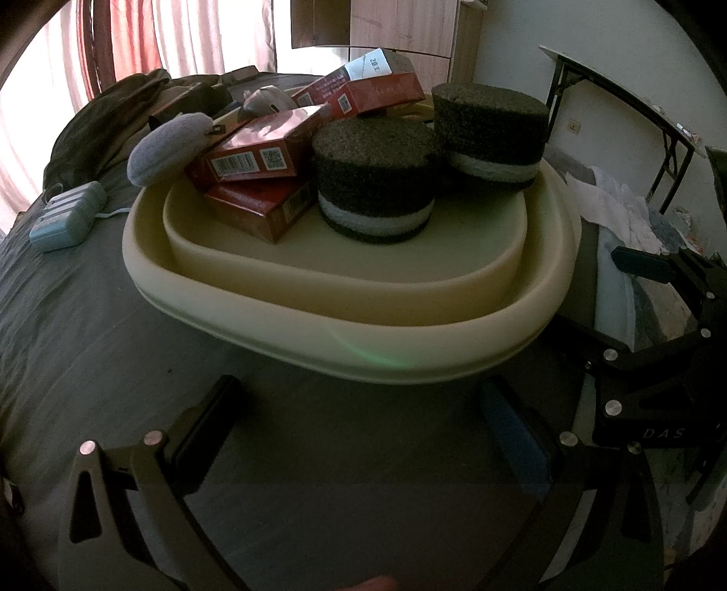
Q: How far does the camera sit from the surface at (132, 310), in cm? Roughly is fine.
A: 13
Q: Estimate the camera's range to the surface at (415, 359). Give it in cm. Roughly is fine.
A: 7
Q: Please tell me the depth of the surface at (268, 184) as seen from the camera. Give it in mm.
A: 125
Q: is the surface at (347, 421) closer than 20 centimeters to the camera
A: yes
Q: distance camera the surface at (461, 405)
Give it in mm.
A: 109
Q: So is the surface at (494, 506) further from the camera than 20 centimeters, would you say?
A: no
